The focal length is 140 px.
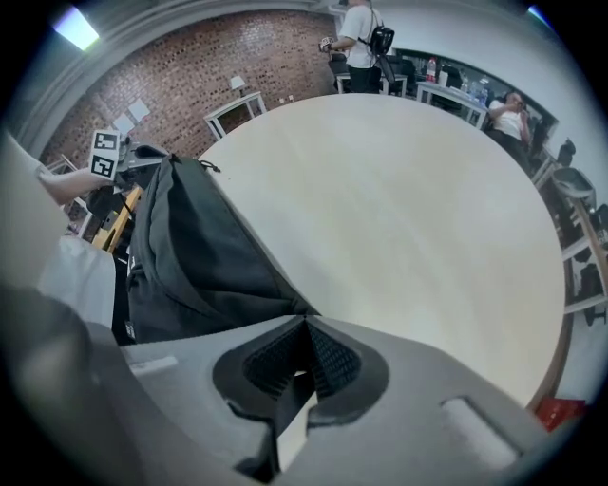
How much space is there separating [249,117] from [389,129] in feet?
9.81

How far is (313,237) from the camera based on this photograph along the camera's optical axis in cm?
15.3

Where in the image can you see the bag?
(189, 255)

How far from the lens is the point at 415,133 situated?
0.22 m

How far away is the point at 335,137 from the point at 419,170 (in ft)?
0.56

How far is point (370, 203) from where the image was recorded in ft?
0.52

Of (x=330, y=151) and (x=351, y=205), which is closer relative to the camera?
(x=351, y=205)

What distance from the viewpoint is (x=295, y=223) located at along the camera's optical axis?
6.55 inches

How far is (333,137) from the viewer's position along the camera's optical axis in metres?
0.25

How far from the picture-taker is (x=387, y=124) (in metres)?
0.25

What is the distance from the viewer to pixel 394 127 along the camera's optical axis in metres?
0.24

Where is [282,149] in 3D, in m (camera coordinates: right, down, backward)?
(-0.048, -0.192, -0.258)

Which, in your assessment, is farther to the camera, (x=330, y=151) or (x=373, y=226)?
(x=330, y=151)

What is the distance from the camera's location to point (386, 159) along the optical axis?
0.624ft

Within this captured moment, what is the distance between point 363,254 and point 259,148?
1.047 ft

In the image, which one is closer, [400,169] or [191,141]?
[400,169]

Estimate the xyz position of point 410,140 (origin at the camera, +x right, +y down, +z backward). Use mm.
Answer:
(204, -202, -207)

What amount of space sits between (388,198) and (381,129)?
0.22 m
